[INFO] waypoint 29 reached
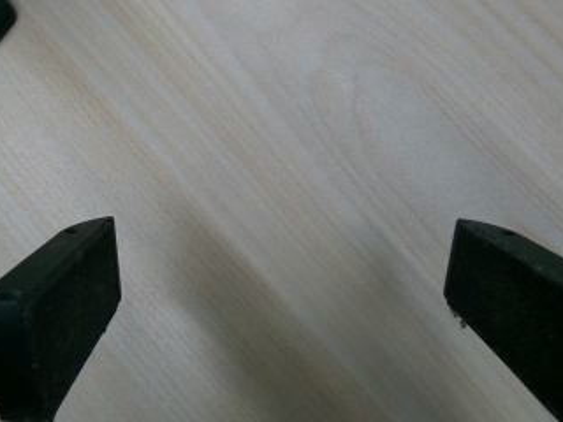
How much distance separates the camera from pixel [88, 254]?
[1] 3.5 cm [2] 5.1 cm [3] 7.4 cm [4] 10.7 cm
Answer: 3
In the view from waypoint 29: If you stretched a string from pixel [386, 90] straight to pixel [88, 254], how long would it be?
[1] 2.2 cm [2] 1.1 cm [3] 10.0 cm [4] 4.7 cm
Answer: 3
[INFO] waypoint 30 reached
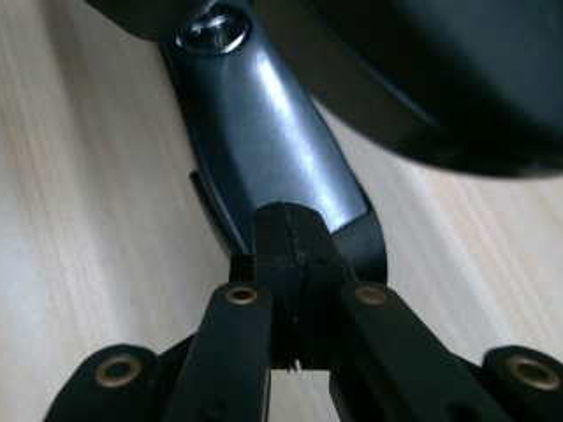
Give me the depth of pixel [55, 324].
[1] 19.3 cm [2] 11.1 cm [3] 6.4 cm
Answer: 2
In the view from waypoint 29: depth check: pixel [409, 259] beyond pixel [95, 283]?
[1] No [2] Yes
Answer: 2
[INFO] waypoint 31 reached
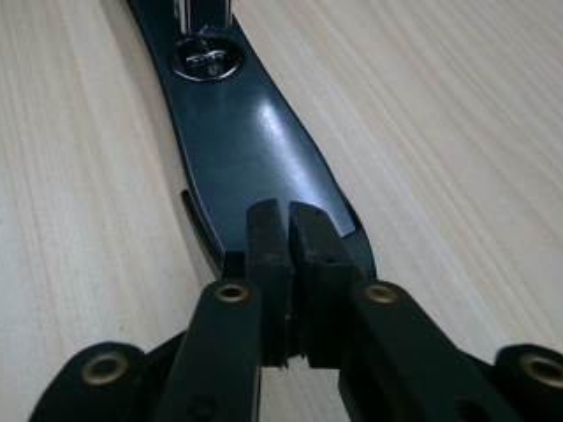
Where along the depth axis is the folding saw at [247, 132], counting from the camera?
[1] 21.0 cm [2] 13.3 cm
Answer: 2
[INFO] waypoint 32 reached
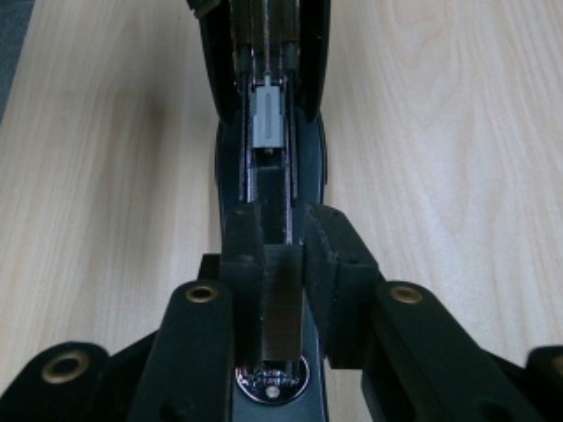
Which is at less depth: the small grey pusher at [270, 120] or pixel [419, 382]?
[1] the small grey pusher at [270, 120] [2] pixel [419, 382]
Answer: 2
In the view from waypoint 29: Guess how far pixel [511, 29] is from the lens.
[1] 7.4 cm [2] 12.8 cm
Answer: 2
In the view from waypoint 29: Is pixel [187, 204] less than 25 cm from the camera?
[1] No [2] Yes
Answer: 2
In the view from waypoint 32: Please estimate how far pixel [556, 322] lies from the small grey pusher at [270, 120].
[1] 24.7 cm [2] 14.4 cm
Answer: 2
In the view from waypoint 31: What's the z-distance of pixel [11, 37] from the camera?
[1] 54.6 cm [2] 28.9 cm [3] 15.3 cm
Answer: 3
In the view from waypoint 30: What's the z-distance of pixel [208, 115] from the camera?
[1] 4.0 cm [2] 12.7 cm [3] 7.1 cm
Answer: 2
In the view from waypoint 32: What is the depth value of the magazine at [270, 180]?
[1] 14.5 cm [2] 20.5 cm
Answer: 1
